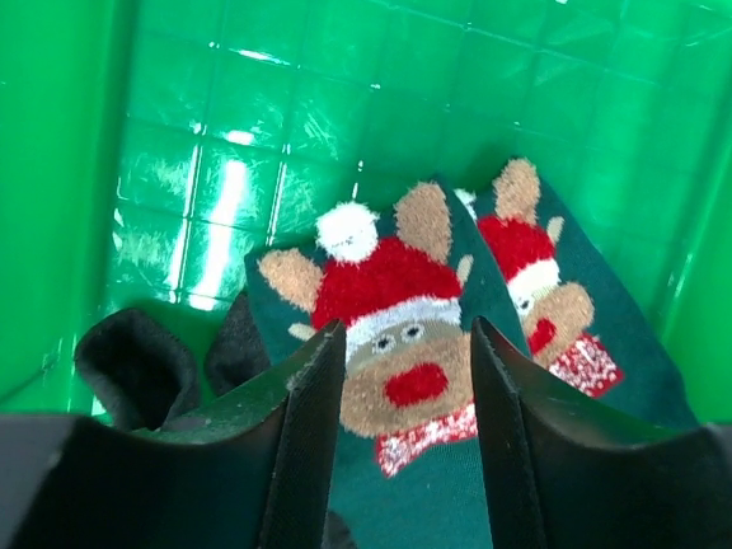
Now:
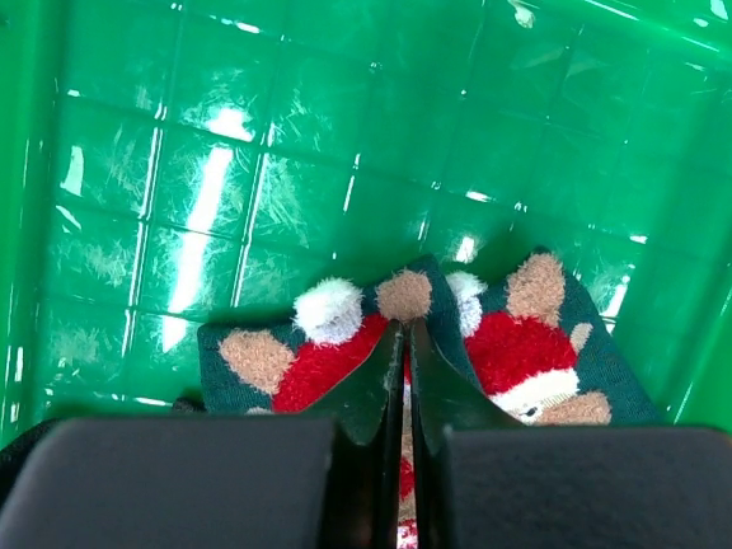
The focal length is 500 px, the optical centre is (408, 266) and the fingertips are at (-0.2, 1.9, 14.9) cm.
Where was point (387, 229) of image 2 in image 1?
[405, 142]
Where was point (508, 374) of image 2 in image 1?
[504, 269]
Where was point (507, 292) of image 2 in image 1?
[496, 195]
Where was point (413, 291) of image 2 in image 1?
[429, 199]
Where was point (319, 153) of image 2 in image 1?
[346, 76]
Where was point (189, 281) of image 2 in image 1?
[237, 189]
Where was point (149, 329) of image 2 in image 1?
[202, 233]
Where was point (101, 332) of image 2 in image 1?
[162, 235]
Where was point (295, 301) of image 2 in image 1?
[317, 221]
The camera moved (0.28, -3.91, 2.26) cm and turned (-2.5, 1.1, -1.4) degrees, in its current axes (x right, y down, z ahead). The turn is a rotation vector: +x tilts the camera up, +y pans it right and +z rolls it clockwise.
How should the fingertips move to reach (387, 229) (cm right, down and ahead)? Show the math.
Match in image 1: (405, 142)
Lens distortion: small
With the camera's turn undone = (405, 142) rotated by (2.5, -1.1, 1.4) degrees = (399, 118)
Disparity in y = 118 − 229 = -111 px
Pixels from centre = 118 − 266 = -148 px
Depth = (focal length × move down − pixels from centre × move ahead) ÷ disparity = (500 × (-3.91) − (-148) × 2.26) ÷ (-111) = (-1955 − (-334.48)) ÷ (-111) = -1620.52 ÷ (-111) = 14.6 cm
Right of the camera = (x − centre x) × depth ÷ focal length = (387 − 408) × 14.6 ÷ 500 = -0.6 cm
Down from the camera = (y − centre y) × depth ÷ focal length = (229 − 266) × 14.6 ÷ 500 = -1.1 cm
From the fingertips = (right, down, depth) − fingertips = (-0.6, -1.1, 14.6) − (-0.2, 1.9, 14.9) = (-0.4, -3.0, -0.3) cm
Would closing now pinch that exact spot? no
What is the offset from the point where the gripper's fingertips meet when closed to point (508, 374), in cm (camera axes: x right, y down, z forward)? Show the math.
Match in image 1: (504, 269)
Lens distortion: small
With the camera's turn undone = (504, 269) rotated by (2.5, -1.1, 1.4) degrees = (494, 249)
Disparity in y = 249 − 374 = -125 px
Pixels from centre = 249 − 266 = -17 px
Depth = (focal length × move down − pixels from centre × move ahead) ÷ disparity = (500 × (-3.91) − (-17) × 2.26) ÷ (-125) = (-1955 − (-38.42)) ÷ (-125) = -1916.58 ÷ (-125) = 15.3 cm
Right of the camera = (x − centre x) × depth ÷ focal length = (508 − 408) × 15.3 ÷ 500 = 3.1 cm
Down from the camera = (y − centre y) × depth ÷ focal length = (374 − 266) × 15.3 ÷ 500 = 3.3 cm
From the fingertips = (right, down, depth) − fingertips = (3.1, 3.3, 15.3) − (-0.2, 1.9, 14.9) = (3.3, 1.4, 0.4) cm
Would closing now pinch that exact spot? maybe
